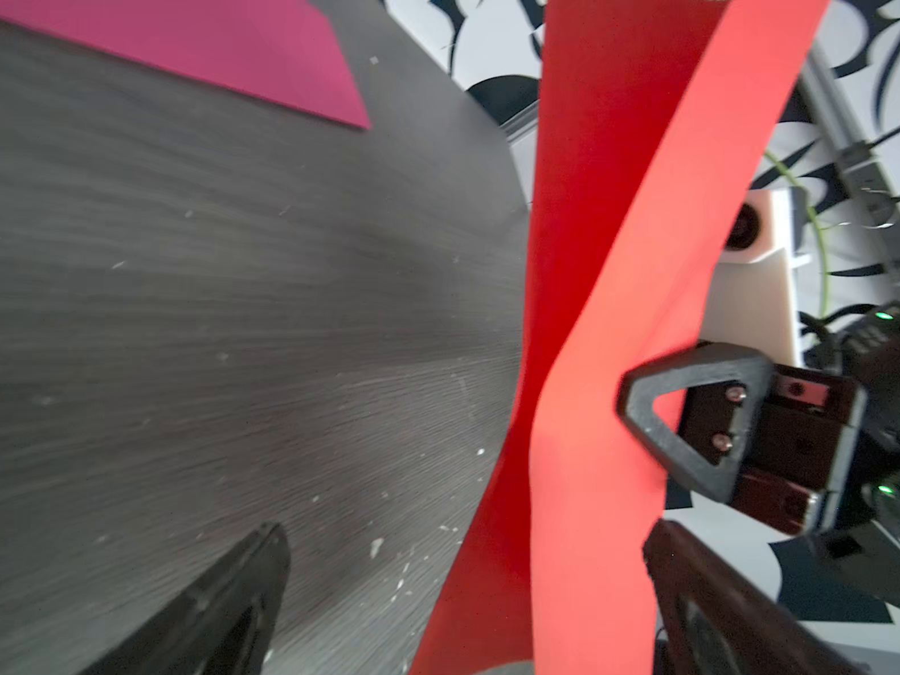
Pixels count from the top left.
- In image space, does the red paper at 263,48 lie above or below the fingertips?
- above
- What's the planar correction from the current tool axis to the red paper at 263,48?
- left: 5.4 inches; up: 5.2 inches
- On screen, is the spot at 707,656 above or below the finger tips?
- below
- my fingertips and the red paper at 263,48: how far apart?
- approx. 12.6 inches
